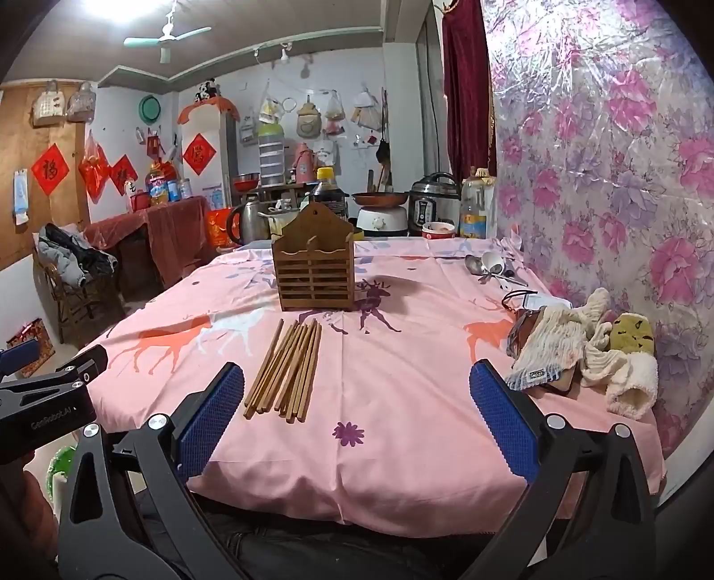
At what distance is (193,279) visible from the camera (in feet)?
2.348

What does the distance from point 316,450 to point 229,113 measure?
3.020 metres

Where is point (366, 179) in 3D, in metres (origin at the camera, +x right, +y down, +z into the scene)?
(0.087, -1.052, 2.581)

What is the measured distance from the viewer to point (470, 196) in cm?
91.3

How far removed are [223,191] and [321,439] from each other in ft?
8.781

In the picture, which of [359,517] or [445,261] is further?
[445,261]

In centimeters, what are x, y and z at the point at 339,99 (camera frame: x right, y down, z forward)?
(-17.3, -183.1, 226.0)

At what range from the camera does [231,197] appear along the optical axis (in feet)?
8.039

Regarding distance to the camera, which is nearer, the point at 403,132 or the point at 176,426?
the point at 176,426

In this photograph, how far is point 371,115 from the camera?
2292 millimetres

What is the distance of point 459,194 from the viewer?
1.075 metres

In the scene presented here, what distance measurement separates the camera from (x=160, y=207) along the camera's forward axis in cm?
151.7

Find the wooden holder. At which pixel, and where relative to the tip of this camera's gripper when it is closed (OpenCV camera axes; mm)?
(315, 263), offset (-77, -75, 361)

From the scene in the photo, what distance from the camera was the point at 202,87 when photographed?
6.396ft

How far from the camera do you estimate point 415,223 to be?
1.133 meters

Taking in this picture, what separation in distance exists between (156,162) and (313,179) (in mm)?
1956

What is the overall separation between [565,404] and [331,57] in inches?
122.66

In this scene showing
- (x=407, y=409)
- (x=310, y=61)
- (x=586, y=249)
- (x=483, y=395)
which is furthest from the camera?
(x=310, y=61)
